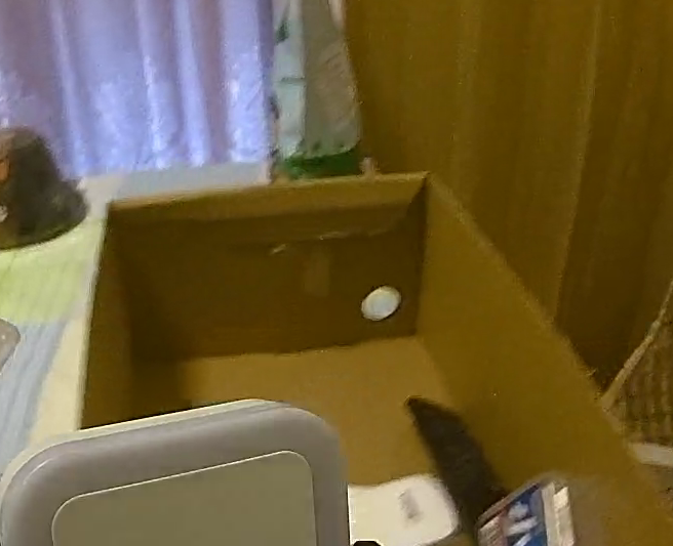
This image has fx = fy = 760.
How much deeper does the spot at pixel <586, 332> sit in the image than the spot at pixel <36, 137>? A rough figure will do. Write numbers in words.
fifteen inches

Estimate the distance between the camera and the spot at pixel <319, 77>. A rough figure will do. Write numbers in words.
twenty-five inches

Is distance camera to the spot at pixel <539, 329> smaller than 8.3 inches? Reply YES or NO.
NO

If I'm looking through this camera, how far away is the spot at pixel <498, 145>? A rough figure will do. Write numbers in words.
thirty-five inches

